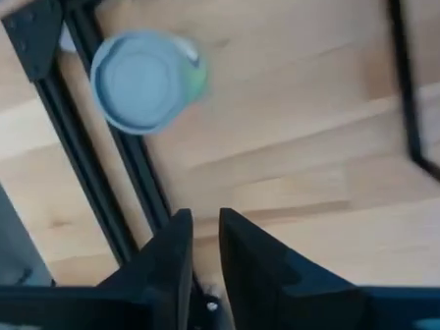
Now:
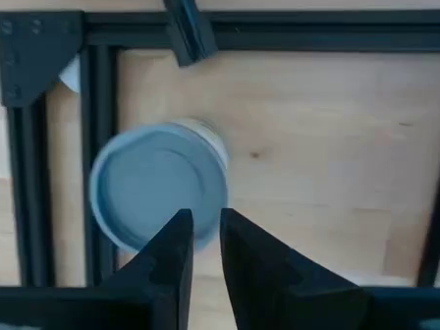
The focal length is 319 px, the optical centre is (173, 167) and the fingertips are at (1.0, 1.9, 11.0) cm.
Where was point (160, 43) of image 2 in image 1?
out of view
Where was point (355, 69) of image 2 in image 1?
out of view
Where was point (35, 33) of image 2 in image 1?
[31, 19]
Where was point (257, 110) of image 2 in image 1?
[208, 7]
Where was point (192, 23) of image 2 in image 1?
out of view
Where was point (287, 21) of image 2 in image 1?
out of view
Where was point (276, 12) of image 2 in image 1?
out of view
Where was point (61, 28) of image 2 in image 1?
[46, 8]
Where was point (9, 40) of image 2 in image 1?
[16, 33]
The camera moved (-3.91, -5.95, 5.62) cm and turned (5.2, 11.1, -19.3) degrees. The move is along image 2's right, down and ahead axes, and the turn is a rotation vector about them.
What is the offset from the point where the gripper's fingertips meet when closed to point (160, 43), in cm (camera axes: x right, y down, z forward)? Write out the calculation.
In image 1: out of view, so can't triangulate
Estimated depth ≈ 20.1 cm
Right of the camera = (x - centre x) · depth / focal length = (160 - 173) · 20.1 / 319 = -0.8 cm
Down from the camera = (y - centre y) · depth / focal length = (43 - 167) · 20.1 / 319 = -7.8 cm
Offset = (right, down, depth) - fingertips = (-0.8, -7.8, 20.1) - (1.0, 1.9, 11.0) = (-1.8, -9.7, 9.1) cm
Between the fingers? no
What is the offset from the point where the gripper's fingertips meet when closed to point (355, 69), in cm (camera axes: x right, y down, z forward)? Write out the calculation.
In image 1: out of view, so can't triangulate
Estimated depth ≈ 19.5 cm
Right of the camera = (x - centre x) · depth / focal length = (355 - 173) · 19.5 / 319 = 11.1 cm
Down from the camera = (y - centre y) · depth / focal length = (69 - 167) · 19.5 / 319 = -6.0 cm
Offset = (right, down, depth) - fingertips = (11.1, -6.0, 19.5) - (1.0, 1.9, 11.0) = (10.1, -7.9, 8.5) cm
Between the fingers? no
